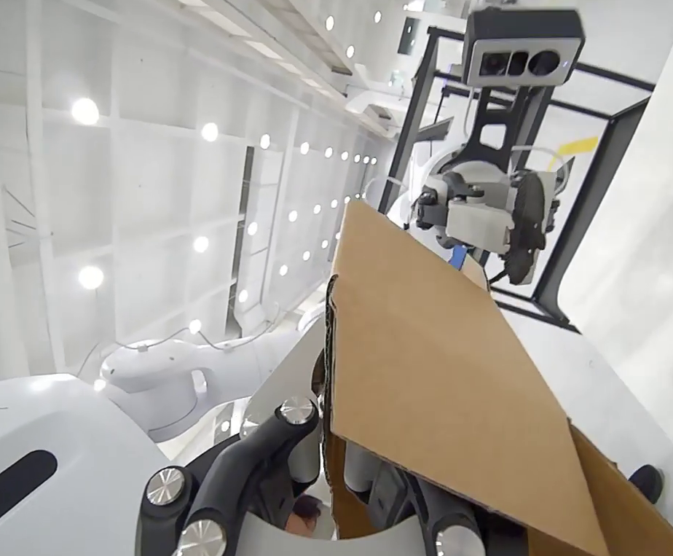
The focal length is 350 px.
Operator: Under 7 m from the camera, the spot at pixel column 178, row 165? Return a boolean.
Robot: True
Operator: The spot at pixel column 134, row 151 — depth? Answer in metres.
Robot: Measured from the camera, the spot at pixel column 134, row 151 is 3.71 m away.
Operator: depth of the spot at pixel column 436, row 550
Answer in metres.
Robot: From the lens, the spot at pixel column 436, row 550 is about 0.05 m away.
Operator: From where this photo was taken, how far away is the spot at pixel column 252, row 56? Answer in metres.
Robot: The estimated depth of the spot at pixel column 252, row 56 from the camera is 4.70 m.
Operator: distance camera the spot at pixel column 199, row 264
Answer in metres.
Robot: The camera is separated from the spot at pixel column 199, row 264 by 4.75 m.
